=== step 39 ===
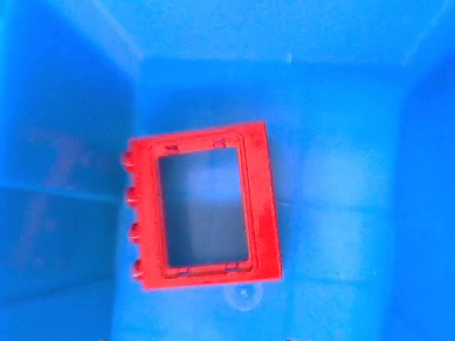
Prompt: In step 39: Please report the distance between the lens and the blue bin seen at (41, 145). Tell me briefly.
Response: About 14.5 centimeters from the camera.

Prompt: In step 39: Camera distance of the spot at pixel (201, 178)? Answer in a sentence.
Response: The camera is 22.2 centimeters from the spot at pixel (201, 178).

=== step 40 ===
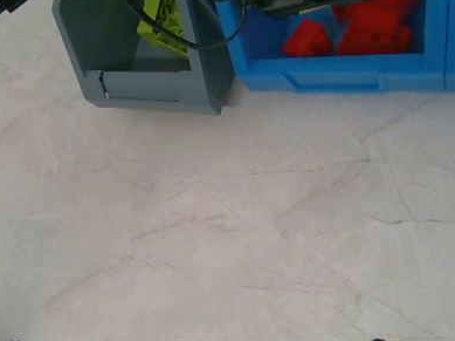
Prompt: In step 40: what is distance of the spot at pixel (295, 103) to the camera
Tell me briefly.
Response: Maybe 41.5 centimeters.

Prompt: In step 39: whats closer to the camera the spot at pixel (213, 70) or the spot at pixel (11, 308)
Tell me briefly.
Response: Looks like the spot at pixel (11, 308).

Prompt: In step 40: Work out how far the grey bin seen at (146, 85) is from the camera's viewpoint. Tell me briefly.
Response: 42.1 centimeters from the camera.

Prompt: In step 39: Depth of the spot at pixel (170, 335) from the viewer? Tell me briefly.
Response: Estimated at 21.4 centimeters.

